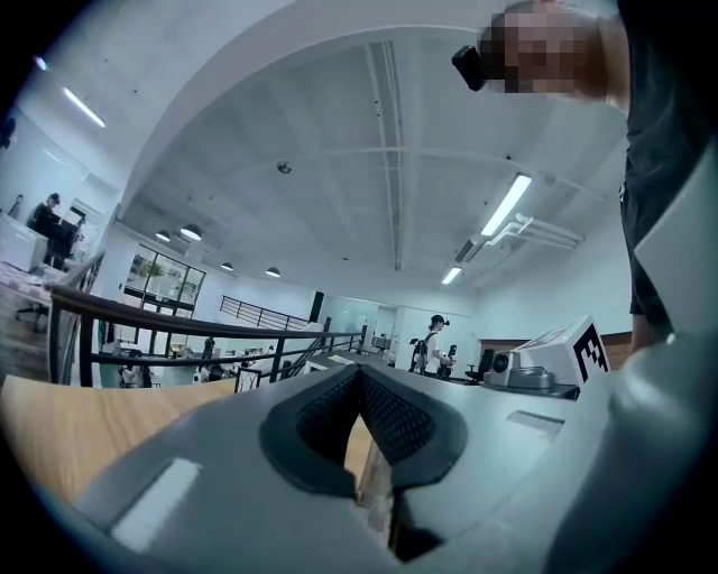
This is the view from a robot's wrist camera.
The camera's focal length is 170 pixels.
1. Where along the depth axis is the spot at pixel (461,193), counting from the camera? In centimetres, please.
roughly 225.7 centimetres
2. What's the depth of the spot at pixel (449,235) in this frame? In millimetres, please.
roughly 3401 millimetres
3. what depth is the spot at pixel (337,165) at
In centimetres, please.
roughly 246.1 centimetres
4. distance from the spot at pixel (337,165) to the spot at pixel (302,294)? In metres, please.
roughly 4.343 metres
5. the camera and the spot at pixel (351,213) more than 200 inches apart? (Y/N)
N
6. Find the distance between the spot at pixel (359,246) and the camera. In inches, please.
roughly 200.0 inches
